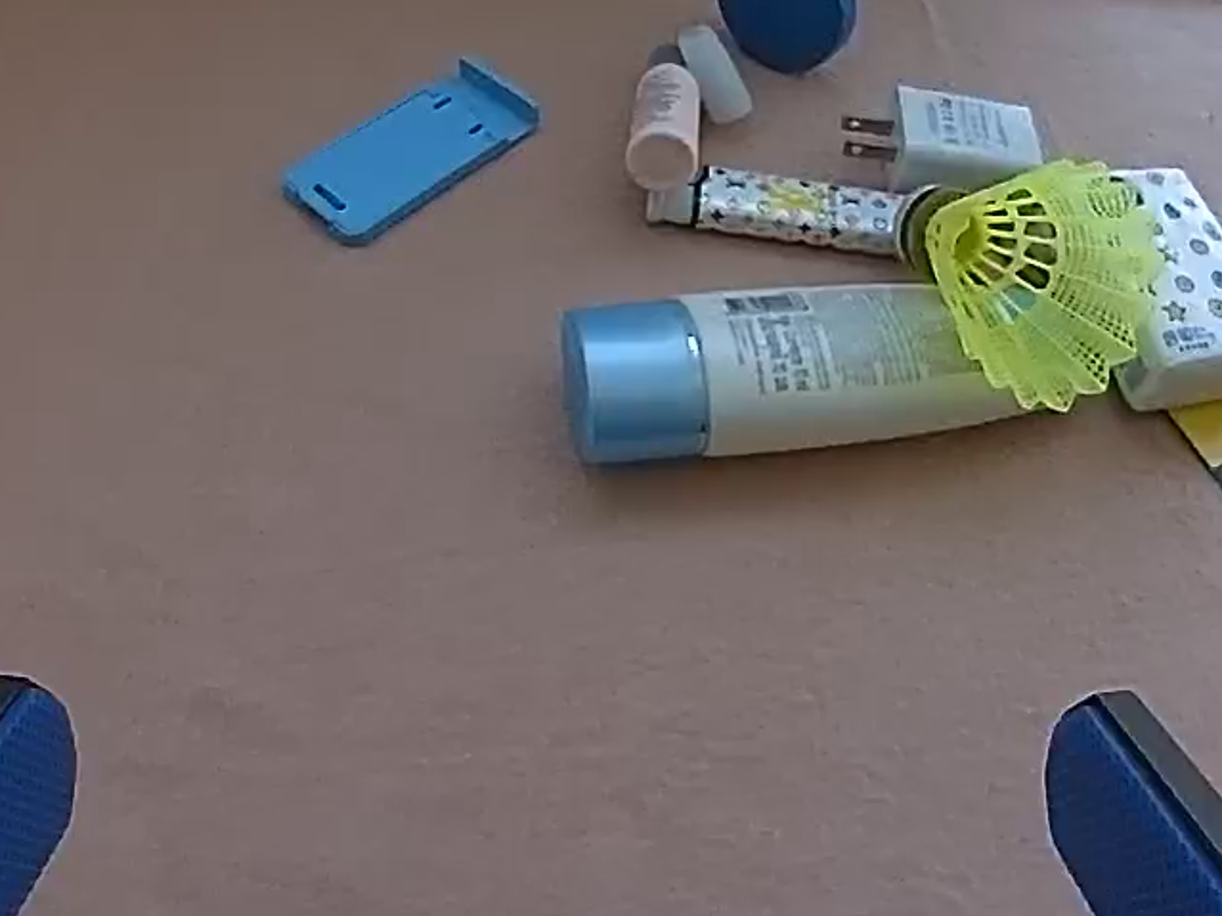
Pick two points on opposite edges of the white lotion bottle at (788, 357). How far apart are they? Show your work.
Real span ≈ 4.1 cm
Endpoints: (782, 291), (798, 448)
Span in pixels = √((798 - 782)² + (448 - 291)²) = 158 px
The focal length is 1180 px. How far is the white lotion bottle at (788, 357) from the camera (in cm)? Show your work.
Distance = focal length × real span / span in pixels = 1180 × 4.1 / 158 = 30.6 cm
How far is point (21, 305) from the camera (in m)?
0.32
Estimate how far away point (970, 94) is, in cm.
39.9
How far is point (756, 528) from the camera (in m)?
0.29
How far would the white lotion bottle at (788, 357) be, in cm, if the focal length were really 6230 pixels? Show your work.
Distance = focal length × real span / span in pixels = 6230 × 4.1 / 158 = 161.7 cm
